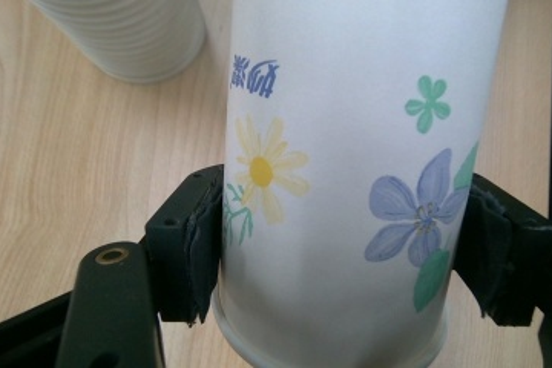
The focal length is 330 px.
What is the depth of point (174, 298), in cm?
7.5
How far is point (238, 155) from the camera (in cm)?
7.3
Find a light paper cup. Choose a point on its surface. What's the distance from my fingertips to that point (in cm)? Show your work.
Where the fingertips would meet: at (327, 190), depth ≈ 11.2 cm
Light paper cup: at (361, 72), depth ≈ 5.8 cm
Forward = object depth - fingertip depth = 5.8 - 11.2 = -5.4 cm
Right of the fingertips ≈ 0.1 cm
Down from the fingertips ≈ -2.1 cm
Straight-line distance = √(forward² + right² + down²) = √((-5.4)² + 0.1² + (-2.1)²) = 5.8 cm
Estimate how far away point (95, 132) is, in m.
0.19
